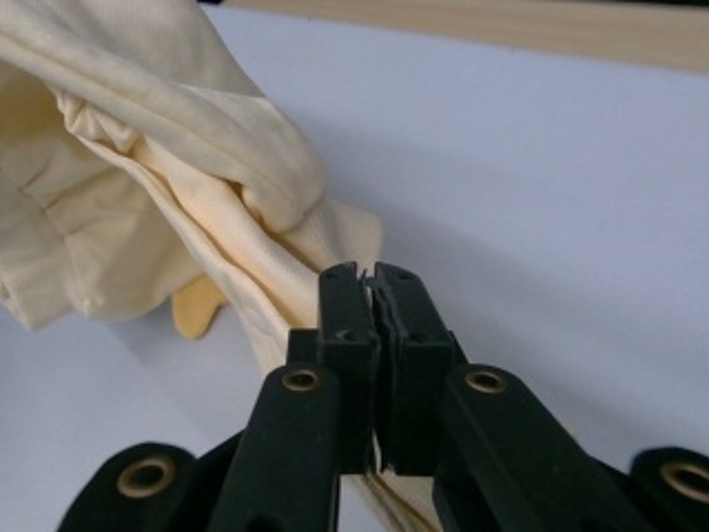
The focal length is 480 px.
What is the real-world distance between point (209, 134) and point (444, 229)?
0.532ft

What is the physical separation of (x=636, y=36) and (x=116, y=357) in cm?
40.1

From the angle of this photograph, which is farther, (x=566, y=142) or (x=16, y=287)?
(x=566, y=142)

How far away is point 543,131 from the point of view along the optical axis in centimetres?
28.7

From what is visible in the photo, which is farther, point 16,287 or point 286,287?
point 16,287

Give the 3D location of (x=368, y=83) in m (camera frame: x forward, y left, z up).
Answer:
(0.358, -0.010, 0.135)

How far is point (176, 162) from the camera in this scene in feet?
0.462

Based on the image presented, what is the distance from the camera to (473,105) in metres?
0.316

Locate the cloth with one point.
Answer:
[122, 167]

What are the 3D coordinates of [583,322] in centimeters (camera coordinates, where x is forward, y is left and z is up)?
(21.6, -9.9, -2.4)

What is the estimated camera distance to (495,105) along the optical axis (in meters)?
0.311

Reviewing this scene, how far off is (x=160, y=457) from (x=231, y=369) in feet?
0.630

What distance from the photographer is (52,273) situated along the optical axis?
0.626ft

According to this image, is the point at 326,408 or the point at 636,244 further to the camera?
the point at 636,244

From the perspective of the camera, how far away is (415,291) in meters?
0.094

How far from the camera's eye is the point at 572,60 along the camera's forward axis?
31.7 cm

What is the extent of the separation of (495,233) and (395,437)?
193 millimetres

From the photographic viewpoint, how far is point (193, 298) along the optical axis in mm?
252
